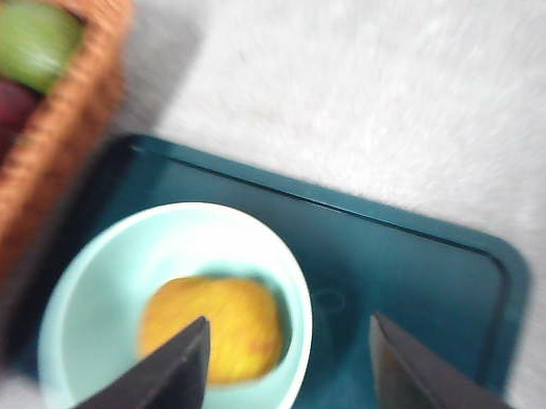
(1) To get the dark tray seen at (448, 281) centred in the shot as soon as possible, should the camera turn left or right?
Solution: Right
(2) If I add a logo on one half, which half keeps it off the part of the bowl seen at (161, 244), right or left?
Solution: Right
